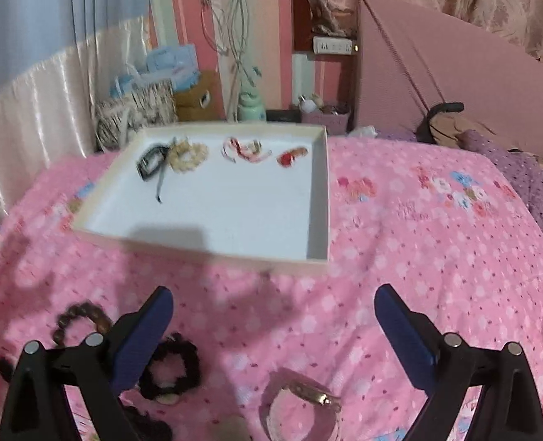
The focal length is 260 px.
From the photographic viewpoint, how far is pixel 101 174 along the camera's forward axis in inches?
14.28

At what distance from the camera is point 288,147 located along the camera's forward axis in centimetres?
39.3

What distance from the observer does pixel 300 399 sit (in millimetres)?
178

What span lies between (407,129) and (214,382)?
102.6 cm

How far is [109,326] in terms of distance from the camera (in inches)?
8.30

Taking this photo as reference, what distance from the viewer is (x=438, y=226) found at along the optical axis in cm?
27.6

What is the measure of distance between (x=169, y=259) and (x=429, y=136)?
0.960 m

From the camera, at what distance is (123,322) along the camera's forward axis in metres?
0.076

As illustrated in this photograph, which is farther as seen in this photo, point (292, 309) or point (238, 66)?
point (238, 66)

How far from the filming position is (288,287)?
25.0 centimetres

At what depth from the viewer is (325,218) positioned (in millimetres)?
272

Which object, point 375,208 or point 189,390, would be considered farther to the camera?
point 375,208

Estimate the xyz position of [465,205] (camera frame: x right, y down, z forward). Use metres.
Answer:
(0.280, -0.019, 0.293)

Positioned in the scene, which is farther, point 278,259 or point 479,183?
point 479,183

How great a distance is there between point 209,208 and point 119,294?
6.13 inches

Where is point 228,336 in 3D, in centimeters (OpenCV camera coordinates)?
(-4.0, 10.8, 21.8)

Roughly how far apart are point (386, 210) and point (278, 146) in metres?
0.194
